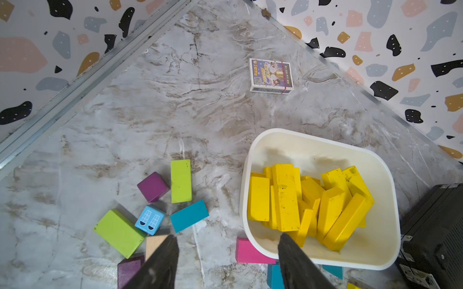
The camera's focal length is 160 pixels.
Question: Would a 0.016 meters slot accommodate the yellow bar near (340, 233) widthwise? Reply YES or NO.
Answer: NO

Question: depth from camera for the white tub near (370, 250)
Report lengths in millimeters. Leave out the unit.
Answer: 248

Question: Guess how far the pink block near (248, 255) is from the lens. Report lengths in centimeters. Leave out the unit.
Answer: 23.9

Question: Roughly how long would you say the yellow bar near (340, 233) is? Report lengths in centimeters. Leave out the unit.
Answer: 9.3

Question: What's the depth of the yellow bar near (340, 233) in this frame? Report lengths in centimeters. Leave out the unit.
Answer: 24.5

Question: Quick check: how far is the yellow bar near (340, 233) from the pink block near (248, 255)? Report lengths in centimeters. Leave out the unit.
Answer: 14.2

